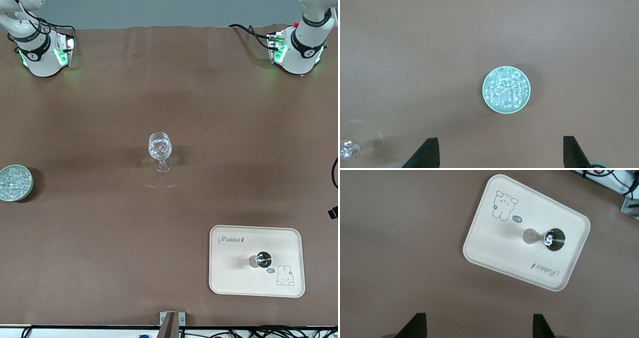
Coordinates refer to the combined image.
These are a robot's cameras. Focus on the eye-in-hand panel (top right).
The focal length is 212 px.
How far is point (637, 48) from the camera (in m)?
0.639
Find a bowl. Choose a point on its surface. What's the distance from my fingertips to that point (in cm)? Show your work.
Where the fingertips would meet: pixel (501, 140), depth: about 16.4 cm
Bowl: pixel (486, 95), depth: about 60.0 cm
Forward = object depth - fingertip depth = 60.0 - 16.4 = 43.6 cm
Right of the fingertips: about -7.1 cm
Down from the fingertips: about 3.0 cm
Straight-line distance = sqrt(forward^2 + right^2 + down^2) = sqrt(43.6^2 + (-7.1)^2 + 3.0^2) = 44.3 cm
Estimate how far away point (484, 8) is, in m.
0.630
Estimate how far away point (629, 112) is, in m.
0.648
